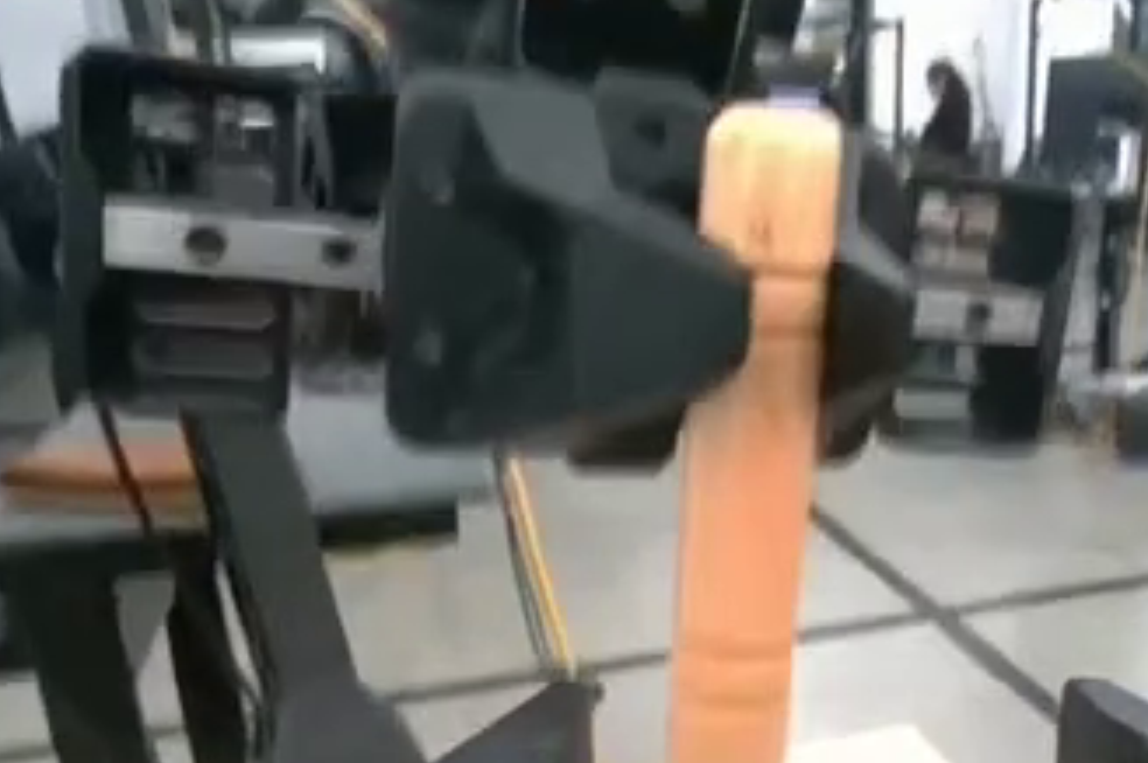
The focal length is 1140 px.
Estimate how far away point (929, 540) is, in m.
3.719
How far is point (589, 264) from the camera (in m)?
0.158
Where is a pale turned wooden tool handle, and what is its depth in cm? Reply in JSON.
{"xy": [771, 145], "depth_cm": 14.0}
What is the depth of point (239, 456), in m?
0.545
